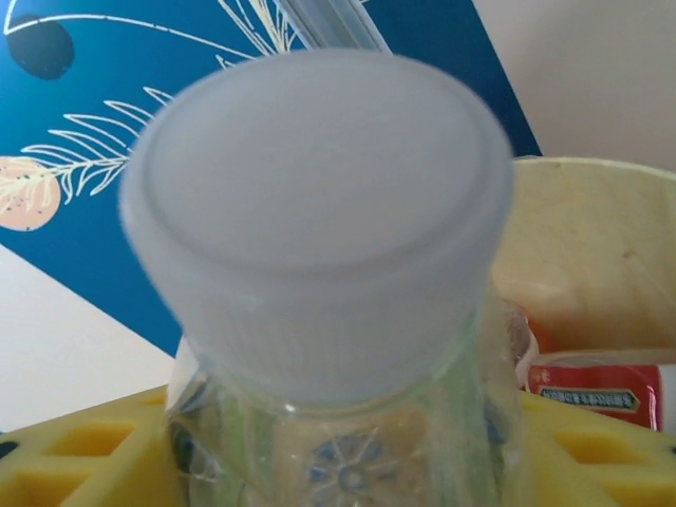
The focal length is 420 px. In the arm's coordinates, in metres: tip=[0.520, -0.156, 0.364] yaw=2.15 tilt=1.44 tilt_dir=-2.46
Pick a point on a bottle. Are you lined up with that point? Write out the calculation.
Bottle: pixel (318, 195)
Going straight down, the gripper lands at: (341, 401)
Offset right in the image ≈ 0.025 m (measured parallel to the ground, though from here the point appears left of the landing spot)
Offset up in the image ≈ 0.006 m
Image right, in the arm's axes = (cos(yaw), sin(yaw)) = (cos(2.15), sin(2.15)) = (-0.547, 0.837)
Image up, in the arm's axes = (-sin(yaw), cos(yaw)) = (-0.837, -0.547)
Move = offset right · image right + offset up · image up = 0.025 · (-0.547, 0.837) + 0.006 · (-0.837, -0.547) = (-0.019, 0.018) m
Target = tip + move = (0.520, -0.156) + (-0.019, 0.018) = (0.501, -0.138) m
Distance to move = √((-0.019)² + 0.018²) = 0.026 m
Lined up (within 0.02 m)? 0.026 ≥ 0.02, so no
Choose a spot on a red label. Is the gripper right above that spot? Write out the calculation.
Red label: pixel (625, 393)
Going straight down, the gripper lands at: (341, 401)
Offset right in the image ≈ 0.056 m
Offset up in the image ≈ 0.041 m
Image right, in the arm's axes = (cos(yaw), sin(yaw)) = (cos(2.15), sin(2.15)) = (-0.547, 0.837)
Image up, in the arm's axes = (-sin(yaw), cos(yaw)) = (-0.837, -0.547)
Move = offset right · image right + offset up · image up = 0.056 · (-0.547, 0.837) + 0.041 · (-0.837, -0.547) = (-0.065, 0.024) m
Target = tip + move = (0.520, -0.156) + (-0.065, 0.024) = (0.455, -0.132) m
Distance to move = √((-0.065)² + 0.024²) = 0.069 m
Lined up (within 0.02 m)? 0.069 ≥ 0.02, so no
